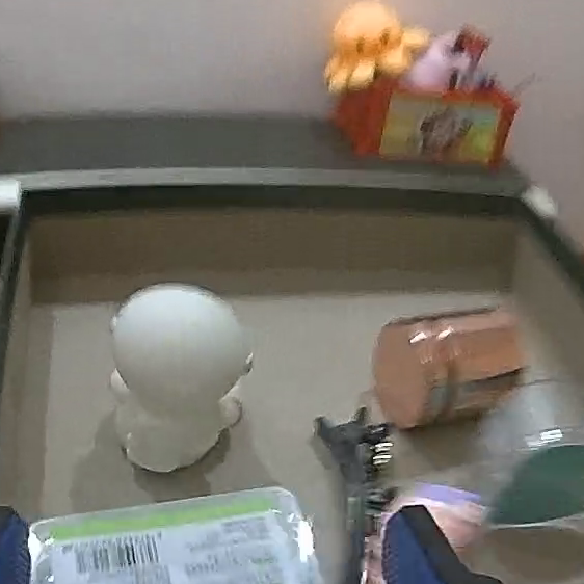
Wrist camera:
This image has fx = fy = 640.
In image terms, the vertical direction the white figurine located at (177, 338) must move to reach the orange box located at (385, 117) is up.
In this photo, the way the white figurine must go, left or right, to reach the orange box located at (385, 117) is right.
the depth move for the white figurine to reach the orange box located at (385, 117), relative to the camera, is farther
